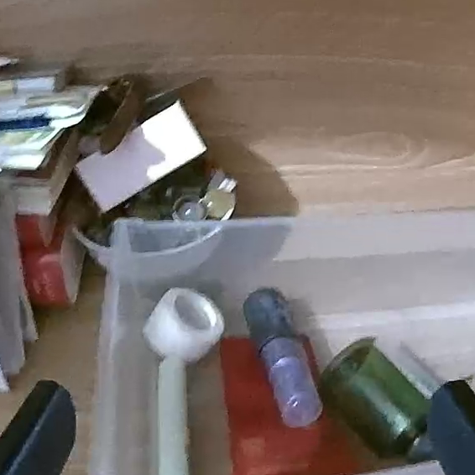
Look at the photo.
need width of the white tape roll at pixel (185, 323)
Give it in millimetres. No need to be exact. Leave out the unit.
37
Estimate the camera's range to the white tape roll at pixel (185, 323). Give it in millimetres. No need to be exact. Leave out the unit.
270
